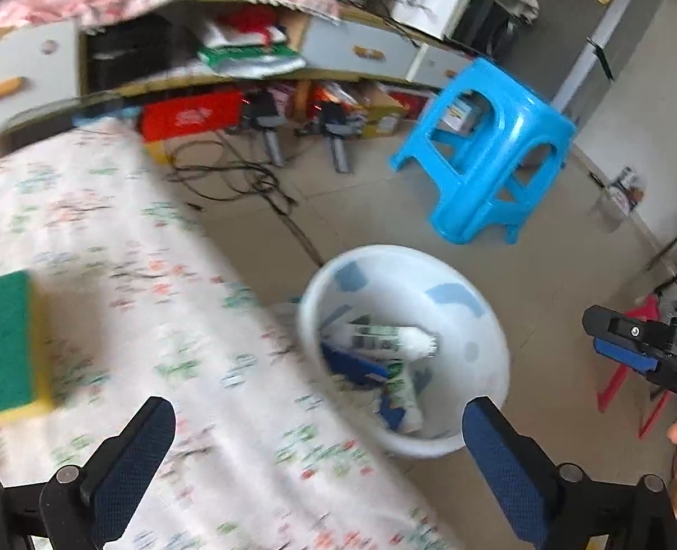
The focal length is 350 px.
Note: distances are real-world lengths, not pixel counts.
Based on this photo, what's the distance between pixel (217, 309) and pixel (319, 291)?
It's about 87 mm.

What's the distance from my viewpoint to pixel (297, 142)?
I'd estimate 1023 mm.

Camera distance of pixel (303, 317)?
Depth: 271 mm.

